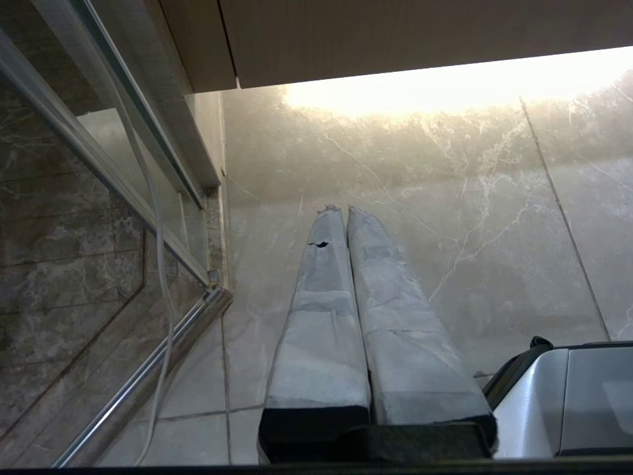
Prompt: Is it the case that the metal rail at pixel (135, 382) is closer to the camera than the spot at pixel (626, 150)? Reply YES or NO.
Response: YES.

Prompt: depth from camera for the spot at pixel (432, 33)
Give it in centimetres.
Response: 52.3cm.

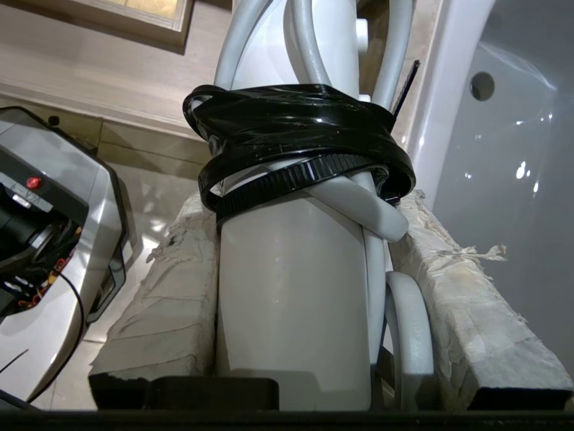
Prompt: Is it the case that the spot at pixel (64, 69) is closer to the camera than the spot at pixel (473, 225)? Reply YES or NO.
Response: YES.

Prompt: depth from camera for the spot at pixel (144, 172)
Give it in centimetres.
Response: 108.2cm.

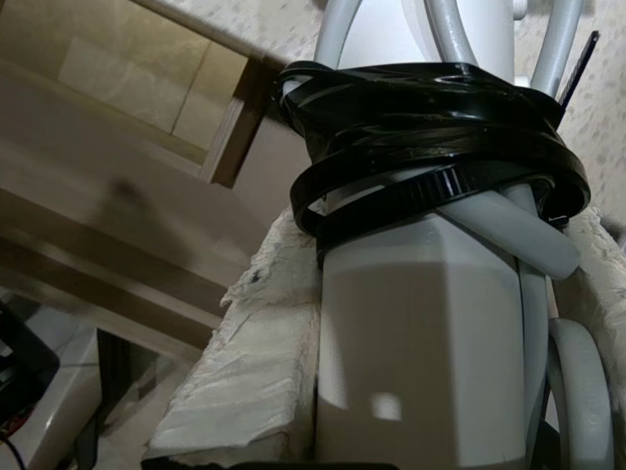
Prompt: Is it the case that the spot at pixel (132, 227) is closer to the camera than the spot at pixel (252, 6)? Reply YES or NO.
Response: NO.

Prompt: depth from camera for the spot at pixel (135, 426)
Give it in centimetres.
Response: 110.0cm.

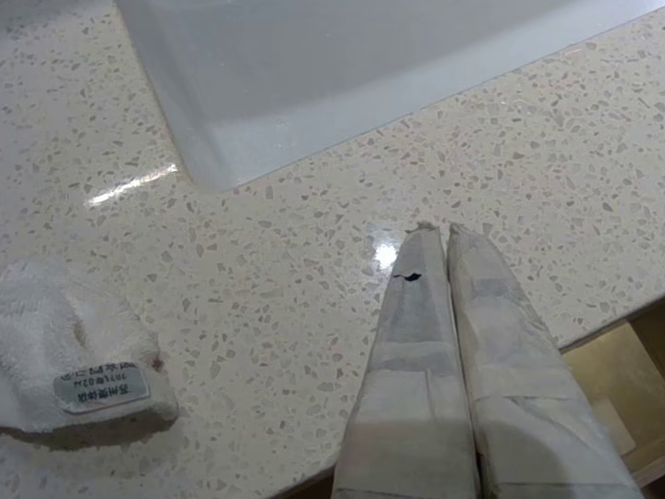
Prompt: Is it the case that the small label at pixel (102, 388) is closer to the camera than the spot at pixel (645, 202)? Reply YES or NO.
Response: YES.

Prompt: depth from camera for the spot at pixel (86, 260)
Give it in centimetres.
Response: 26.5cm.

